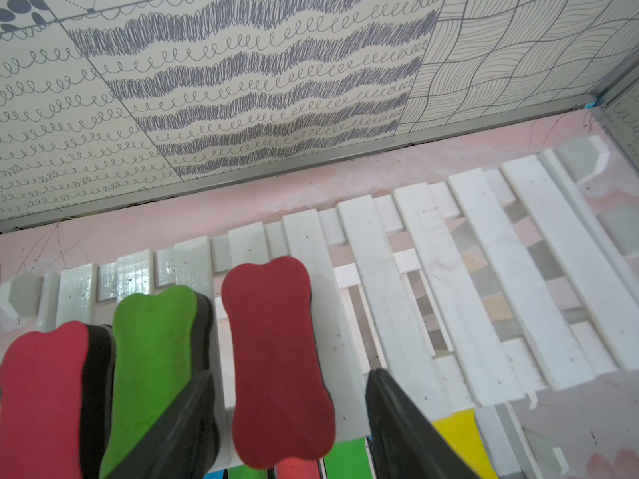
Which has the larger depth value, the surface at column 283, row 111 or the green eraser at column 152, row 364? Reply in plain English. Answer: The surface at column 283, row 111 lies farther out.
Which one is more distant from the lens: the surface at column 454, row 242 or the red eraser at column 276, row 360? Reply in plain English. Answer: The surface at column 454, row 242.
What's the z-distance of the surface at column 535, row 102 from the camera? Reply in plain English. Answer: 54.8 cm or so.
Checking: how far is the surface at column 163, row 361 from my camera right now? Reply in plain English. Answer: About 10.0 cm.
closest to cam between the surface at column 351, row 208 and the surface at column 284, row 386? Reply in plain English. Answer: The surface at column 284, row 386 is nearer.
Compute the depth of the surface at column 554, row 91 in camera coordinates. Reply in plain English. Answer: Around 53.4 cm.
distance the surface at column 283, row 111 and the red eraser at column 276, row 360
Reply in plain English. Answer: It comes to 37.9 cm.
Estimate the distance that separates the surface at column 554, row 91 and the green eraser at column 152, row 364. Reply in plain English. Answer: The distance is about 71.9 cm.
